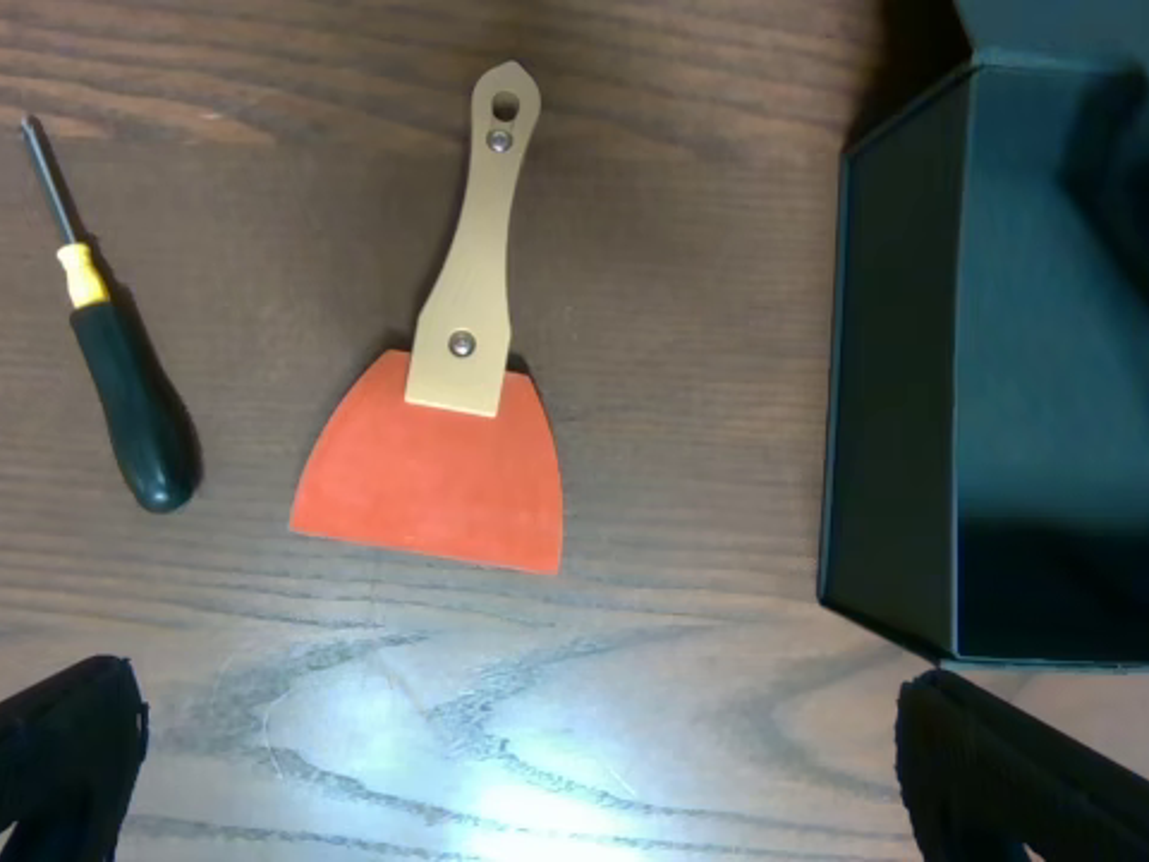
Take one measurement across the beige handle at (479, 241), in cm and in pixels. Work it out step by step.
Actual size ≈ 12.6 cm
Endpoints: (450, 407), (511, 63)
Apparent size = sqrt((511 - 450)^2 + (407 - 63)^2) = 349 px
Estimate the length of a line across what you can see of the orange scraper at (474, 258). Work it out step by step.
Actual size ≈ 17.9 cm
Endpoints: (423, 552), (508, 63)
Apparent size = sqrt((508 - 423)^2 + (552 - 63)^2) = 496 px
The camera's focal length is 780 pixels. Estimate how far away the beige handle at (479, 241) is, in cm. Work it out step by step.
Depth = focal length * actual size / apparent size = 780 * 12.6 / 349 = 28.2 cm
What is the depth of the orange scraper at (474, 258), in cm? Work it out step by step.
Depth = focal length * actual size / apparent size = 780 * 17.9 / 496 = 28.1 cm
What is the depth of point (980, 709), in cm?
8.1
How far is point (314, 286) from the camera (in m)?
0.289
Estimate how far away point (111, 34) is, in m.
0.282
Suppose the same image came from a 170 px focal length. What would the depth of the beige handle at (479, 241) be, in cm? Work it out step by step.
Depth = focal length * actual size / apparent size = 170 * 12.6 / 349 = 6.1 cm
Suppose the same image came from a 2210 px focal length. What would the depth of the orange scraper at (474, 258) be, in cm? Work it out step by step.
Depth = focal length * actual size / apparent size = 2210 * 17.9 / 496 = 79.8 cm
